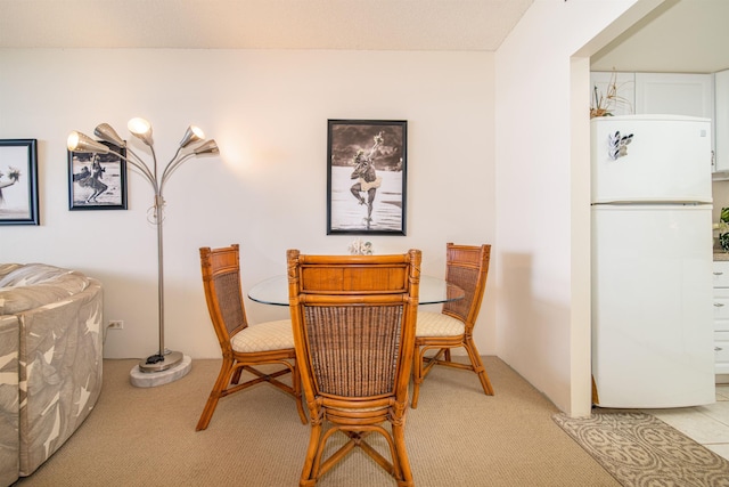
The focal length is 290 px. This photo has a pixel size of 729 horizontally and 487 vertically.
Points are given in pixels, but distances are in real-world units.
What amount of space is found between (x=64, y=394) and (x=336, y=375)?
1541 mm

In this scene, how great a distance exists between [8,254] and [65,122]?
4.10 ft

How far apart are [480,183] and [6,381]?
124 inches

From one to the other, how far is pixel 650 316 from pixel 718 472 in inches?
28.8

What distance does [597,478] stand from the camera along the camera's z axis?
51.7 inches

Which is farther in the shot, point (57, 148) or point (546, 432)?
point (57, 148)

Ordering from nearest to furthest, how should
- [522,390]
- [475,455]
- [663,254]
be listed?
[475,455]
[663,254]
[522,390]

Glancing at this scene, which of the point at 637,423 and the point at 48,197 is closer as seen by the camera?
the point at 637,423

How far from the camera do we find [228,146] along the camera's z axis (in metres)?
2.59

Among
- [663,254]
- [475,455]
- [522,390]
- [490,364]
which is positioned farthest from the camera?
[490,364]

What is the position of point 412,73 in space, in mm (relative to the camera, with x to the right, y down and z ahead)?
(437, -1533, 2623)

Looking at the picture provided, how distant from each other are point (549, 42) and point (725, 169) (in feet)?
6.47

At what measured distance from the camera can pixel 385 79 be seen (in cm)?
262

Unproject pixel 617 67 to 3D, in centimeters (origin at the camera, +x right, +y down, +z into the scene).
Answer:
(211, -146, 242)

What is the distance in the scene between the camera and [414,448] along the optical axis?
59.1 inches

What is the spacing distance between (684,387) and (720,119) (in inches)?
89.5

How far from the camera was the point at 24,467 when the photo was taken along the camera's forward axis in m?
1.30

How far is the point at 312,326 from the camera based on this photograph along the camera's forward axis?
1.09m

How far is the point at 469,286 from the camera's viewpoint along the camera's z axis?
6.68 feet

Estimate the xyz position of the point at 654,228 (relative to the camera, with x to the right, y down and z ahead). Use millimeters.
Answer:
(1710, -87, 1713)

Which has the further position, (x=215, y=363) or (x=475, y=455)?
(x=215, y=363)

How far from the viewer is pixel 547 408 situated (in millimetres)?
1832

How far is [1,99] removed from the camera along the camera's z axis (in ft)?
8.24
